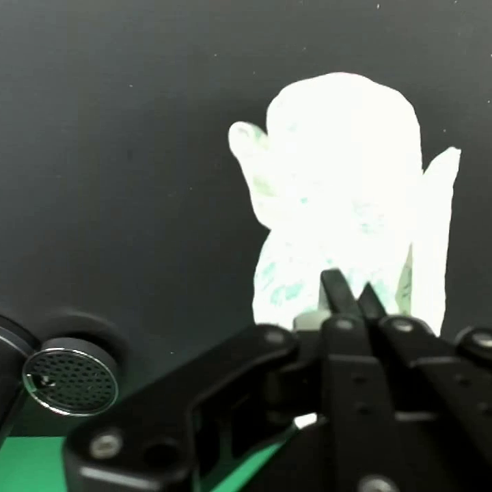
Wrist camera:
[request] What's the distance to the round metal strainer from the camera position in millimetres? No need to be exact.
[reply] approximately 484 millimetres
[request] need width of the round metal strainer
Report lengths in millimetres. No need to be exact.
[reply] approximately 94 millimetres
